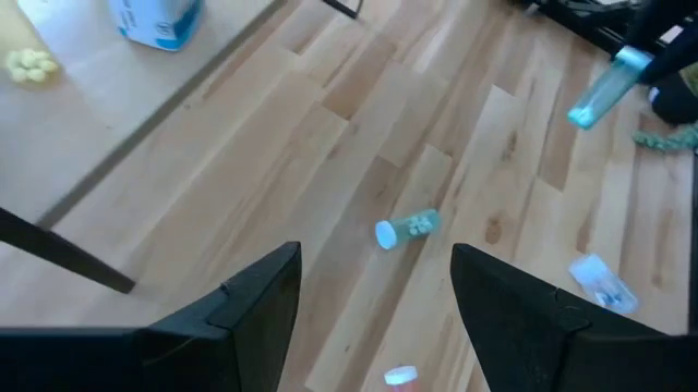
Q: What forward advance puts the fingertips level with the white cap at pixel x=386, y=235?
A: 8.1 inches.
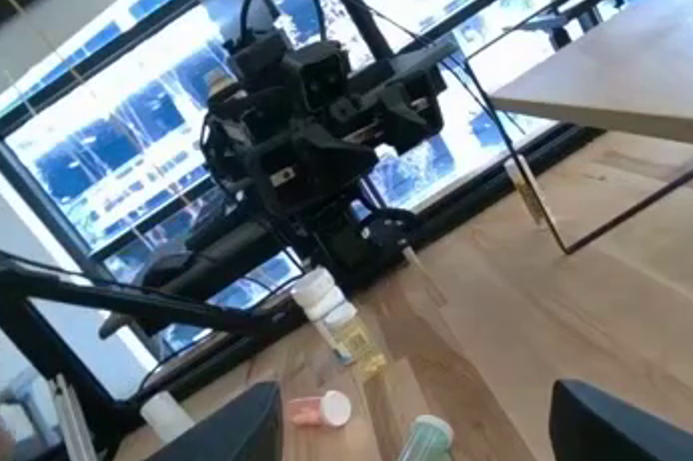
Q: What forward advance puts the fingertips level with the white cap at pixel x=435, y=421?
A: 10.2 inches.
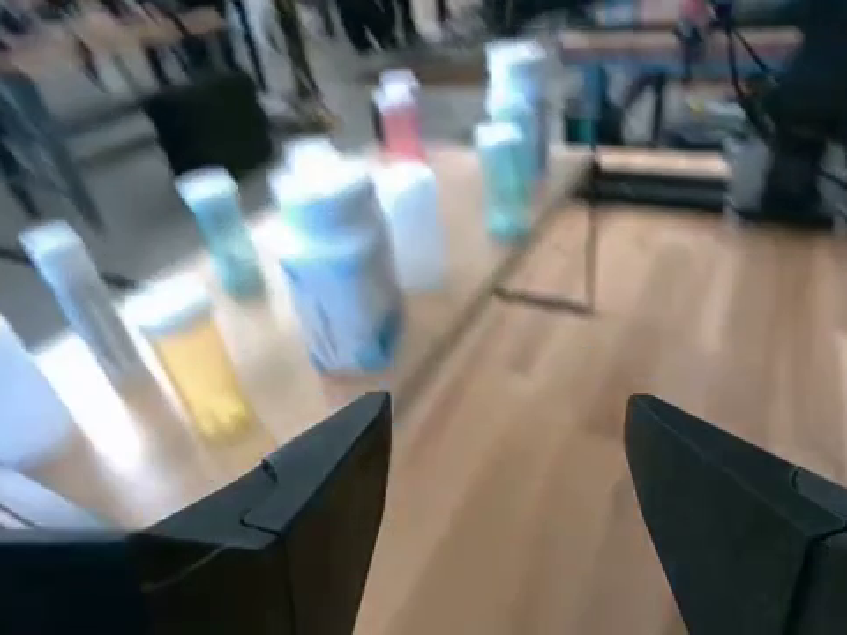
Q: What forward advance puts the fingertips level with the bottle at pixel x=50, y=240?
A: 5.0 inches.
